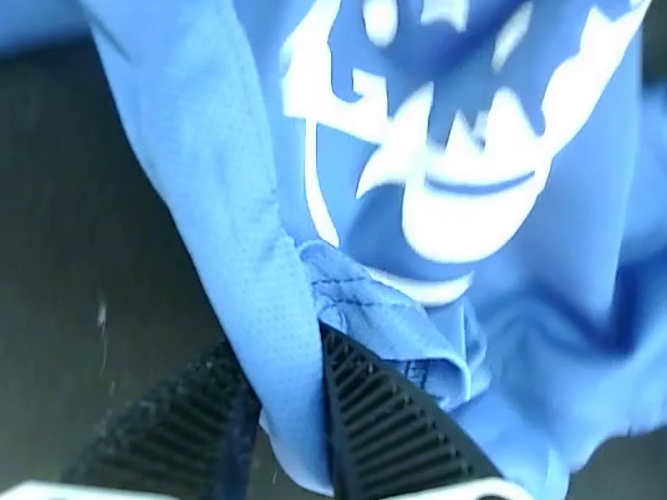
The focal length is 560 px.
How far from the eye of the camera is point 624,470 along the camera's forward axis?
0.248 metres

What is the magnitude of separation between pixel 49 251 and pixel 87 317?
30 mm

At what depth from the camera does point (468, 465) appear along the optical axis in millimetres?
88

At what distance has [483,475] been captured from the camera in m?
0.087

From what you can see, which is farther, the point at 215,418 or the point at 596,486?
the point at 596,486

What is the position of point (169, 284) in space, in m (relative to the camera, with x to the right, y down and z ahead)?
(-0.061, 0.013, 0.209)

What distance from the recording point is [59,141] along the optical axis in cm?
18.5

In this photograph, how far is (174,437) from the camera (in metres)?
0.092

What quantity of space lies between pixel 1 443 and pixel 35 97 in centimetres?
15.7

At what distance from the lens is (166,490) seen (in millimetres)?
82

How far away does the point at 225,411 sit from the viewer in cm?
10.1

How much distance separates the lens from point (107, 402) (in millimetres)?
234

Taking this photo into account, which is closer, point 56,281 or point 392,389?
point 392,389

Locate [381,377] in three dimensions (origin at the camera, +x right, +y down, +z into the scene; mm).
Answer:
(9, 24, 109)

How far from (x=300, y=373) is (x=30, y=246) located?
0.138 m

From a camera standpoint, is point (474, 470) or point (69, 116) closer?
point (474, 470)

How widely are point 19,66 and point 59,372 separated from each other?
0.121 metres

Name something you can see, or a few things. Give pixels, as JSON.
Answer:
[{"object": "blue shirt", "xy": [453, 138]}]
